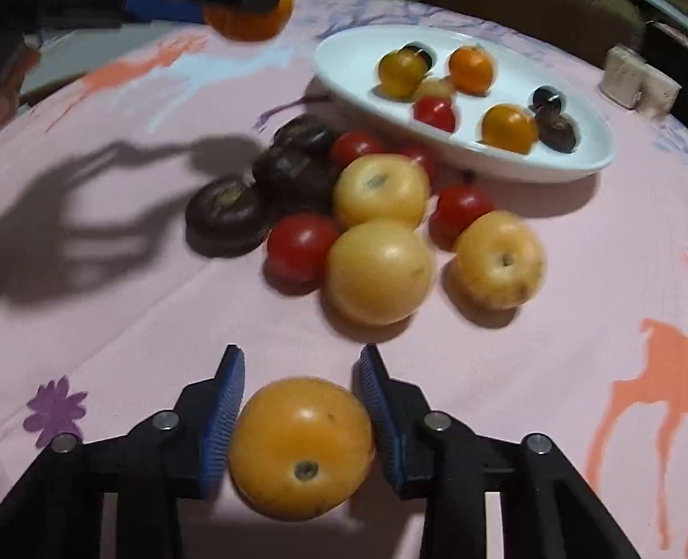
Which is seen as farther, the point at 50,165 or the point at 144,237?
the point at 50,165

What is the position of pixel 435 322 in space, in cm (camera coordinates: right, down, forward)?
(3.9, 1.8, 14.4)

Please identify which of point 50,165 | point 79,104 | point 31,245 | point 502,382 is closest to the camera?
point 502,382

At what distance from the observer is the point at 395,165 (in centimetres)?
15.1

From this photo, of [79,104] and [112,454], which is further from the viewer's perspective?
[79,104]

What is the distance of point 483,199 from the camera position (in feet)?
0.519

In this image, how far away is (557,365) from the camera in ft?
0.439

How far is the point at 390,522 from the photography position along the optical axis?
3.80 inches

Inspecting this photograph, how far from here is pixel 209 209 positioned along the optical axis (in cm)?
14.9

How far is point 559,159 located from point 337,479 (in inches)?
10.05

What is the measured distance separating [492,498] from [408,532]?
33 mm

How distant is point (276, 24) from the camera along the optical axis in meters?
0.132

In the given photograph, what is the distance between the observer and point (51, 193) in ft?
0.576

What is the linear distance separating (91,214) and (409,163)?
0.593 feet

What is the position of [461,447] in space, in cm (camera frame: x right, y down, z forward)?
(2.8, 3.9, 7.2)

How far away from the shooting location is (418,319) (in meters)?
0.145

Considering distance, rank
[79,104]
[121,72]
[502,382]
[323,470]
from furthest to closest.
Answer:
[121,72], [79,104], [502,382], [323,470]

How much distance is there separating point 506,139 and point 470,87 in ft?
0.369

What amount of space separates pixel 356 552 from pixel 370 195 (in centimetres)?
13.7

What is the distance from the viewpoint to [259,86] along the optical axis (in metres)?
0.266

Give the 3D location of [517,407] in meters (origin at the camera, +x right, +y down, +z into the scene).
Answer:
(0.071, 0.051, 0.123)

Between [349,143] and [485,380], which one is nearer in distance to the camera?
[485,380]

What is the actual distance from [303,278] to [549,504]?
117 millimetres
